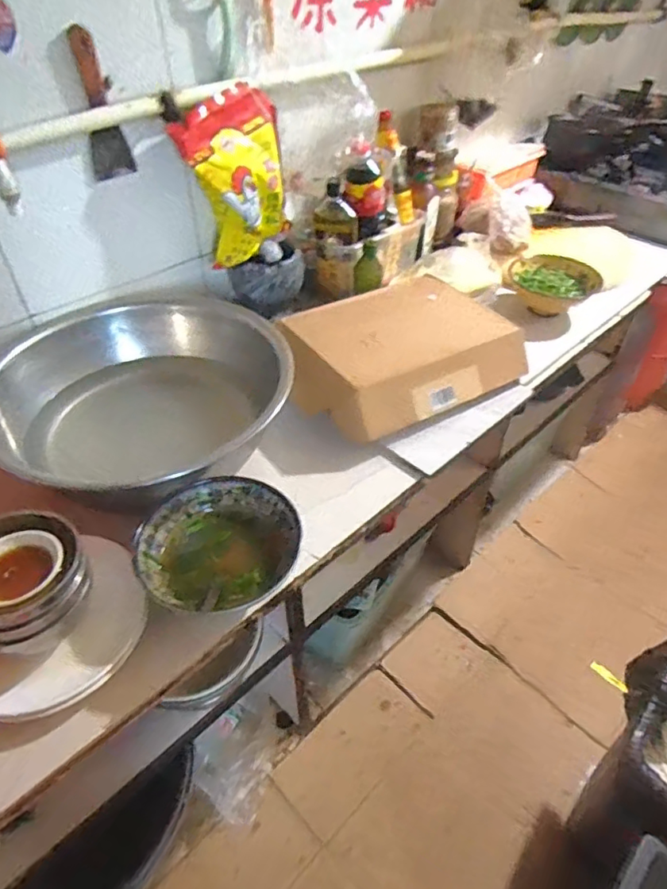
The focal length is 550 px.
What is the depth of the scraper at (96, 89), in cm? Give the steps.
Endpoints: (70, 24), (117, 177)
Physical size ≈ 24.7 cm
Apparent size = √((117 - 70)² + (177 - 24)²) = 160 px
Depth = focal length · physical size / apparent size = 550 · 24.7 / 160 = 84.9 cm
